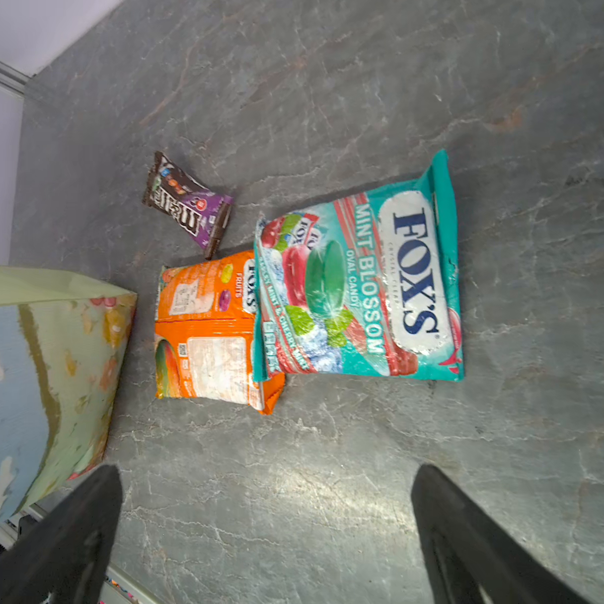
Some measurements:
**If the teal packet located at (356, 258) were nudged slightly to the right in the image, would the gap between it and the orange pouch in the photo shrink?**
no

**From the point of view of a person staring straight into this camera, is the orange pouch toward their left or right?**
right

